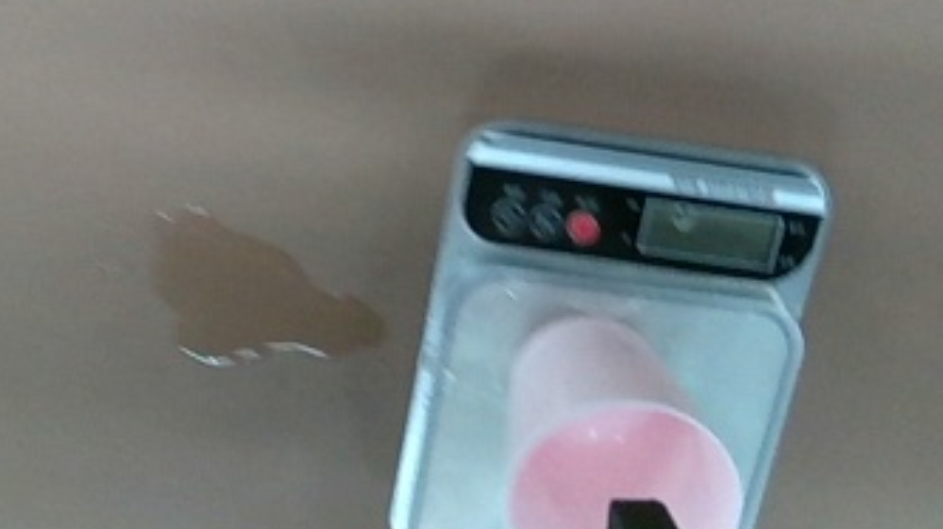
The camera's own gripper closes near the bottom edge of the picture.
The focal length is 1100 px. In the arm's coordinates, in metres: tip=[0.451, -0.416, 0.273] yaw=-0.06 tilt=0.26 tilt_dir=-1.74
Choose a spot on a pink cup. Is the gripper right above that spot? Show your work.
Pink cup: at (618, 468)
Going straight down, the gripper lands at: (350, 25)
Error right in the picture ≈ 0.087 m
Error up in the picture ≈ -0.114 m
Picture right, in the arm's axes = (cos(yaw), sin(yaw)) = (cos(-0.06), sin(-0.06)) = (0.998, -0.060)
Picture up, in the arm's axes = (-sin(yaw), cos(yaw)) = (0.060, 0.998)
Move = error right × picture right + error up × picture up = 0.087 × (0.998, -0.060) + (-0.114) × (0.060, 0.998) = (0.080, -0.119) m
Goal = tip + move = (0.451, -0.416) + (0.080, -0.119) = (0.531, -0.535) m
Distance to move = √(0.080² + (-0.119)²) = 0.143 m
Lined up (within 0.02 m)? 0.143 ≥ 0.02, so no
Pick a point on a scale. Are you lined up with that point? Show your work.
Scale: at (474, 391)
Going straight down, the gripper lands at: (350, 25)
Error right in the picture ≈ 0.047 m
Error up in the picture ≈ -0.139 m
Picture right, in the arm's axes = (cos(yaw), sin(yaw)) = (cos(-0.06), sin(-0.06)) = (0.998, -0.060)
Picture up, in the arm's axes = (-sin(yaw), cos(yaw)) = (0.060, 0.998)
Move = error right × picture right + error up × picture up = 0.047 × (0.998, -0.060) + (-0.139) × (0.060, 0.998) = (0.039, -0.142) m
Goal = tip + move = (0.451, -0.416) + (0.039, -0.142) = (0.490, -0.558) m
Distance to move = √(0.039² + (-0.142)²) = 0.147 m
Lined up (within 0.02 m)? 0.147 ≥ 0.02, so no
